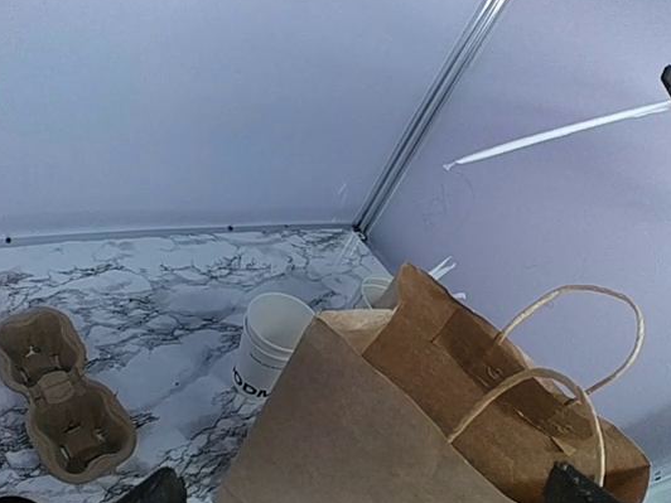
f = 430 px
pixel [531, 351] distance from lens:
28.8 in.
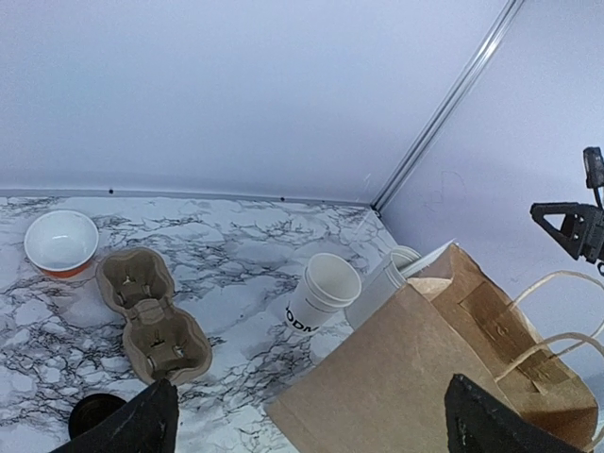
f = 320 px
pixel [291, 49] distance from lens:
20.5 in.
